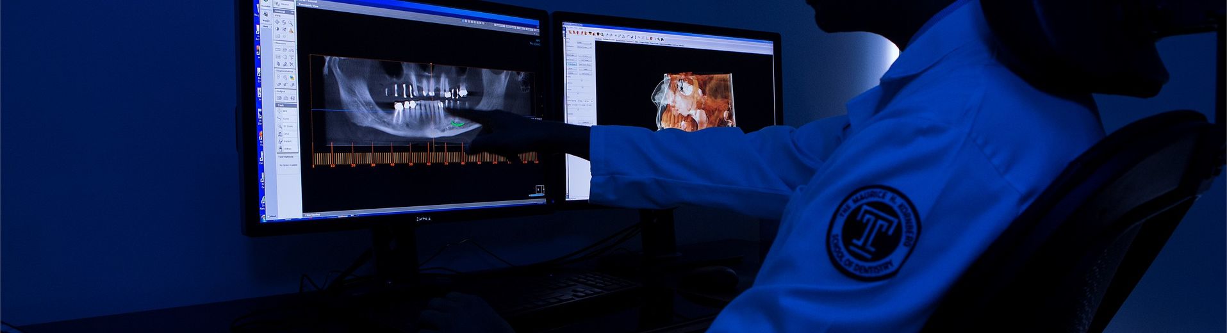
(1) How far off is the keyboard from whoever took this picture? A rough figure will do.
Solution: ~4 feet
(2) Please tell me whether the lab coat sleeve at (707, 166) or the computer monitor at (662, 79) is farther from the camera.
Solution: the computer monitor
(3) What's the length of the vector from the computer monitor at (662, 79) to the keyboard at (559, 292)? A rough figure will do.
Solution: ~2 feet
